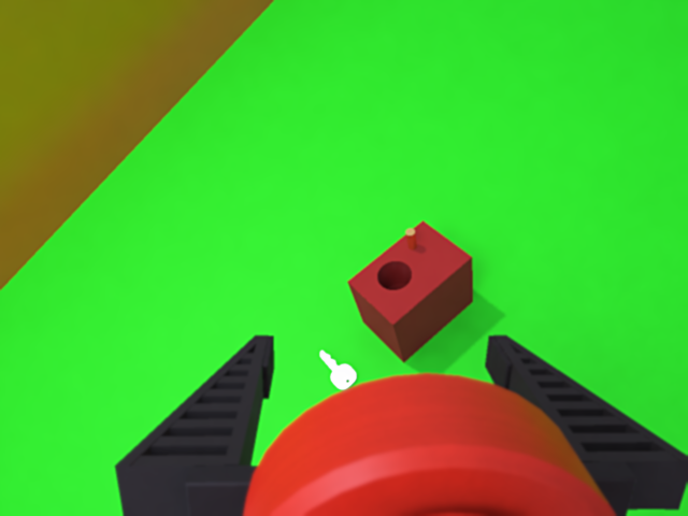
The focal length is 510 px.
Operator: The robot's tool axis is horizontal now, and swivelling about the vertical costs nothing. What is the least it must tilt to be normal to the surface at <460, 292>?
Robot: 0°.
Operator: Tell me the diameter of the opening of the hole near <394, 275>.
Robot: 1 in.
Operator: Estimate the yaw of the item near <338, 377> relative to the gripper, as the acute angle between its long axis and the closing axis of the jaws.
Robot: 52°.
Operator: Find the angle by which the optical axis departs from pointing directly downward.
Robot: 37°.
